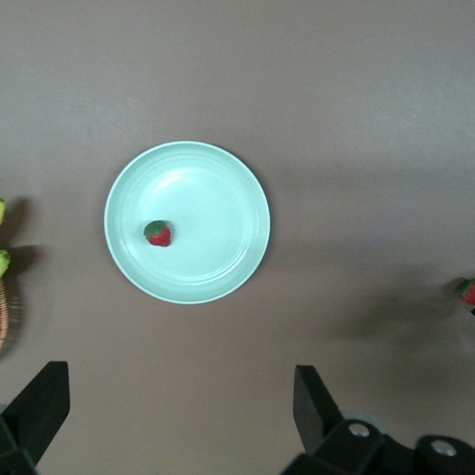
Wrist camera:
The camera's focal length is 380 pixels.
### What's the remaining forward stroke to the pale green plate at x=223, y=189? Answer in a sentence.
Only counting the approach direction, the pale green plate at x=223, y=189 is forward of the fingertip plane by 31.2 cm.

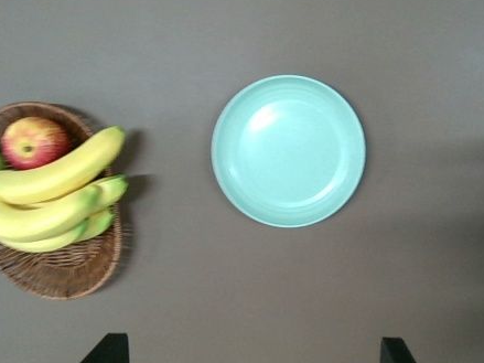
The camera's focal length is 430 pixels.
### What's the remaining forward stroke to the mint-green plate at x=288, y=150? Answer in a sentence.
Only counting the approach direction, the mint-green plate at x=288, y=150 is forward of the fingertip plane by 42.2 cm.

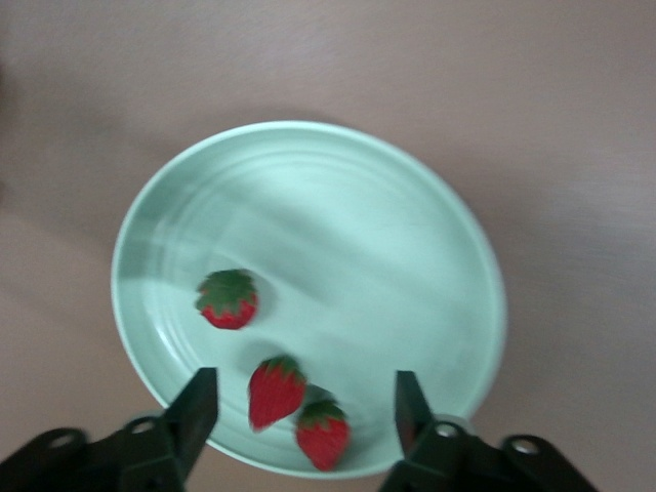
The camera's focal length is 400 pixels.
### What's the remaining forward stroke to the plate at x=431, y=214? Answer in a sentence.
Only counting the approach direction, the plate at x=431, y=214 is forward of the fingertip plane by 2.9 cm.

